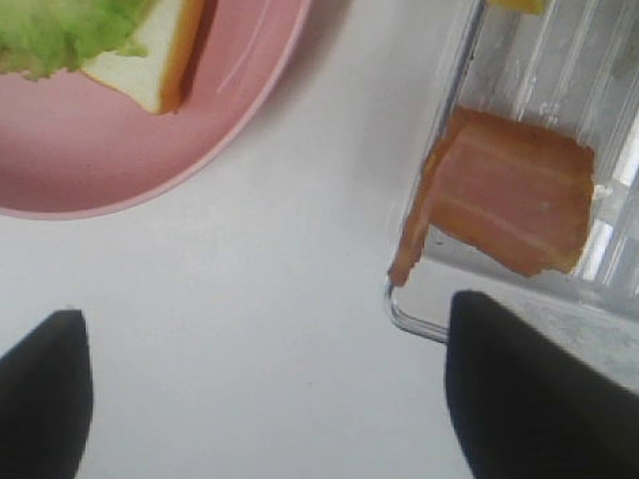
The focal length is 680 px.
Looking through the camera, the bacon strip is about 23.0 cm away.
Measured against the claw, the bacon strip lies right.
